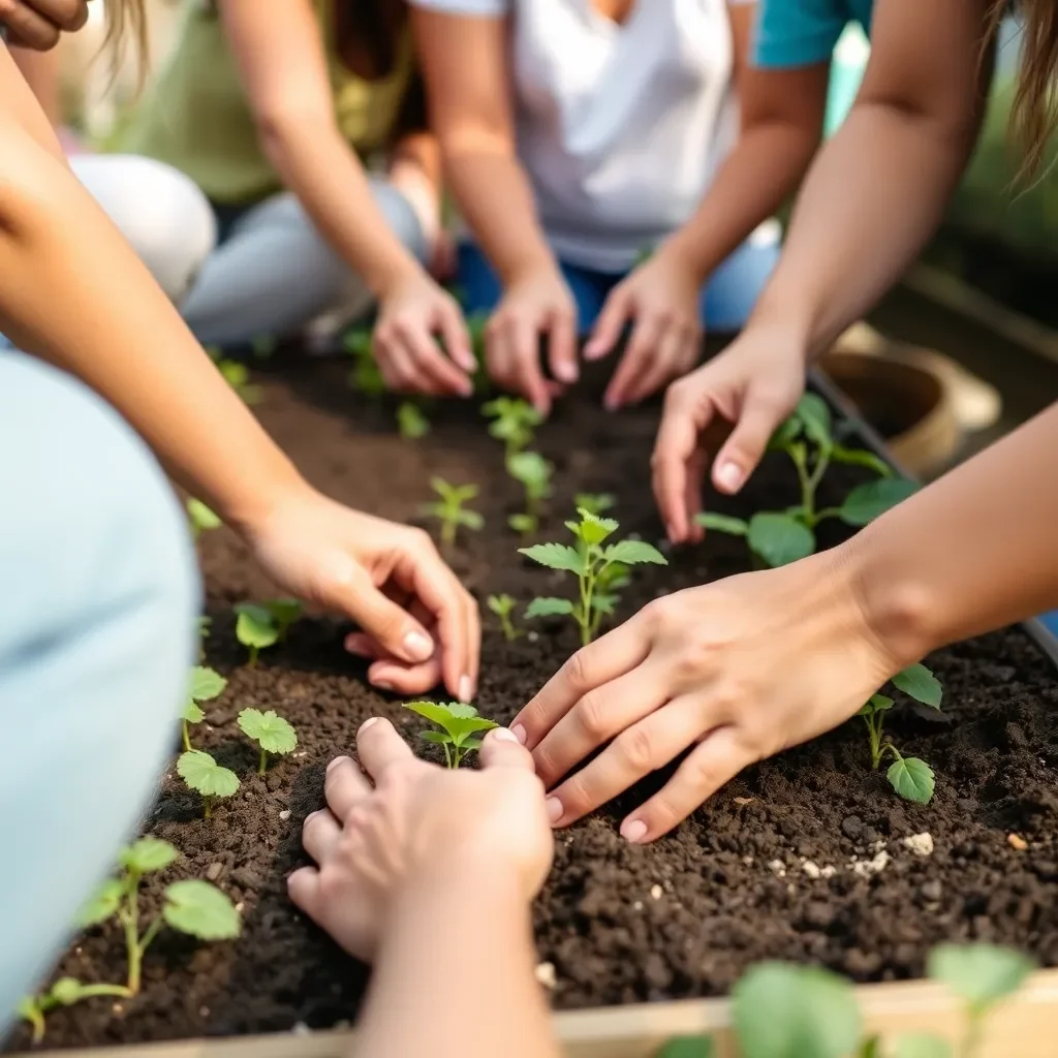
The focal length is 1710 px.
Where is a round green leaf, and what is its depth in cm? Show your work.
Pixel: (978, 971)
Edges: (927, 966), (1025, 976)
Size in the image = √((1025 - 927)² + (976 - 966)²) = 99 px
Real size ≈ 3.8 cm
Distance = focal length · real size / size in the image = 1710 · 3.8 / 99 = 65.6 cm
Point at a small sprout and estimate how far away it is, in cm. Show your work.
Pixel: (175, 911)
Edges: (52, 992), (215, 885)
Size in the image = √((215 - 52)² + (992 - 885)²) = 195 px
Real size ≈ 8.5 cm
Distance = focal length · real size / size in the image = 1710 · 8.5 / 195 = 74.5 cm
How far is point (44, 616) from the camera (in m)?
0.65
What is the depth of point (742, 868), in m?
0.81
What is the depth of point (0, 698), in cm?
64.8
